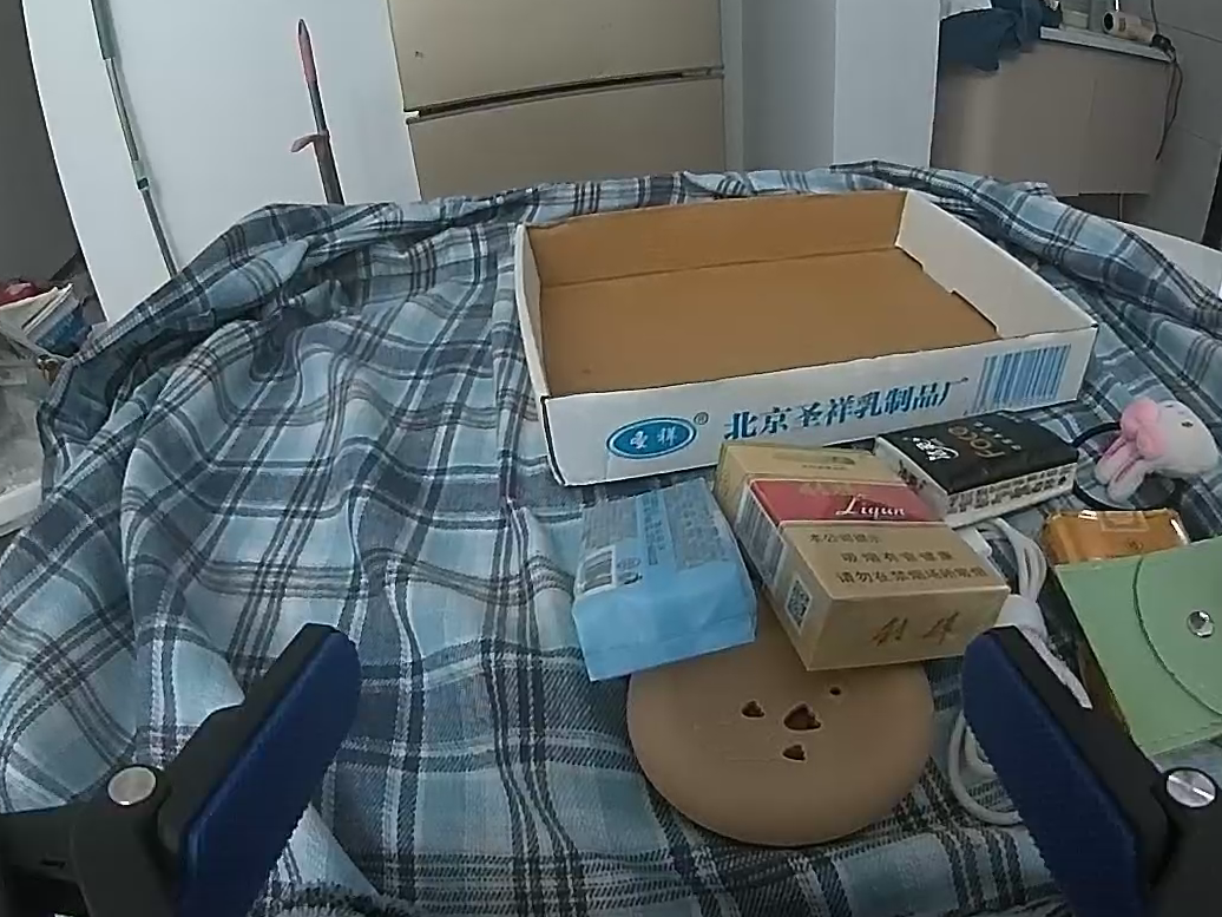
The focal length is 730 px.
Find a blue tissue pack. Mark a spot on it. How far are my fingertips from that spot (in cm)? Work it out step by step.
Where the fingertips would meet: at (661, 611), depth ≈ 13.1 cm
Blue tissue pack: at (664, 587), depth ≈ 16.6 cm
Ahead = object depth − fingertip depth = 16.6 − 13.1 = 3.5 cm
Right of the fingertips ≈ 0.1 cm
Down from the fingertips ≈ 0.4 cm
Total distance = √(ahead² + right² + down²) = √(3.5² + 0.1² + 0.4²) = 3.5 cm
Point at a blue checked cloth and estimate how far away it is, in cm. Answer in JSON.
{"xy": [310, 432], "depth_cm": 30.5}
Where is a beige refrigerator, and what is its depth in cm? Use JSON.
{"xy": [514, 23], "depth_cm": 96.7}
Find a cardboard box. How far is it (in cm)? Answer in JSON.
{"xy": [868, 582], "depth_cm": 16.6}
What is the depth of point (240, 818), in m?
0.063
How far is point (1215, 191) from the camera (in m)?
1.521
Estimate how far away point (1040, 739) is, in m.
0.079
